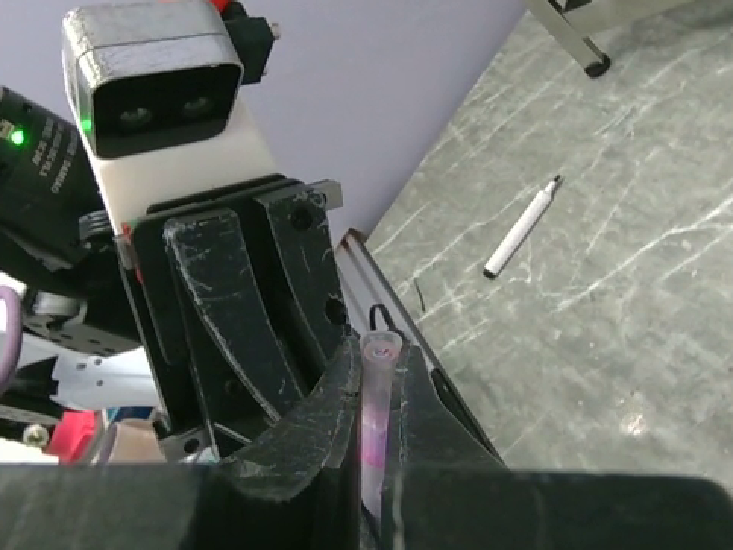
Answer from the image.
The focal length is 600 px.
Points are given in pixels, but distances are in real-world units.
The distance of the spot at [320, 313] from the spot at [213, 70] is about 7.9cm.
From the viewpoint of this photo, the spot at [673, 315] is 39.8cm away.
The distance from the spot at [273, 120] to the spot at [673, 315] is 46.4cm.
The spot at [273, 120] sits 67.5cm from the camera.
